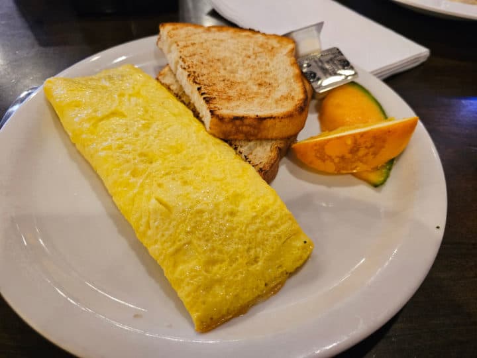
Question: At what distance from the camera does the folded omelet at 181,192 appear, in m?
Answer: 0.230 m

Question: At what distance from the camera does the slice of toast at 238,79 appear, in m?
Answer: 0.295 m

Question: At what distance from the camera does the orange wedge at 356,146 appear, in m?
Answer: 0.269 m

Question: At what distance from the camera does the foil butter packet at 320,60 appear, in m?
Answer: 0.321 m

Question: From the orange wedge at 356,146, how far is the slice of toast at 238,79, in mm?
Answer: 88 mm

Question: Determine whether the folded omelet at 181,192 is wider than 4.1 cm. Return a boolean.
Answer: True

